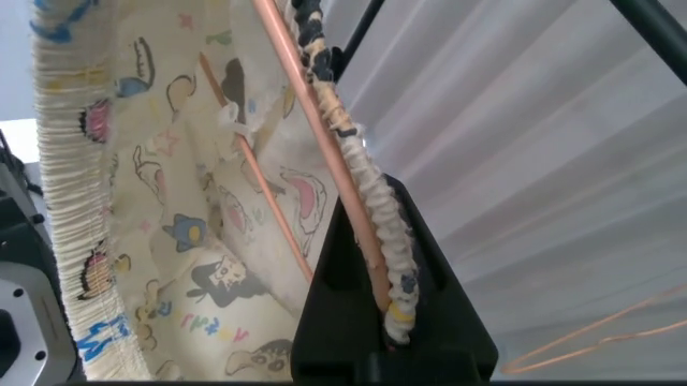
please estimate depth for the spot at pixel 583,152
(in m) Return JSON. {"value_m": 0.837}
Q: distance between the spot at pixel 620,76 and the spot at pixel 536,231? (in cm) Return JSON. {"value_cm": 45.0}
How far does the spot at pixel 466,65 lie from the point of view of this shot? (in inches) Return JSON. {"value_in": 39.8}
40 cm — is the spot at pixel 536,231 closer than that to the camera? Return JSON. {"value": false}
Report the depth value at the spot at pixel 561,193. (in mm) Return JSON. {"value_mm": 906}
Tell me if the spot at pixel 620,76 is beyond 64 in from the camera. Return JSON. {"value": false}
